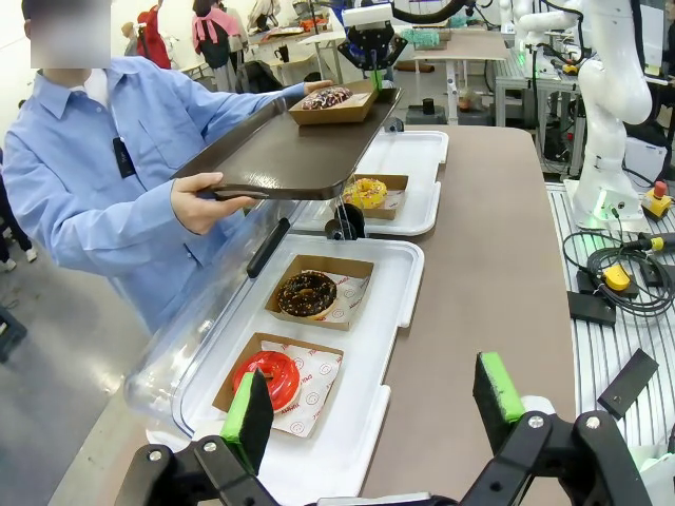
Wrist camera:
Comparing how far the point at column 407, row 467 and the point at column 72, row 157 are from the camera, the nearer is the point at column 407, row 467.
The actual distance between the point at column 24, row 319 and the point at column 72, row 157 is close to 2.62 meters.
The additional distance from the camera to the point at column 321, row 117, beyond the point at column 49, row 194, is 0.17 meters.
In camera coordinates, the point at column 502, row 58 has a depth of 1.90 meters.
In the depth comparison of the point at column 24, row 319 and the point at column 319, row 371, the closer one is the point at column 319, row 371.
As the crow flies, the point at column 321, row 117 to the point at column 407, row 467 is 0.55 meters.
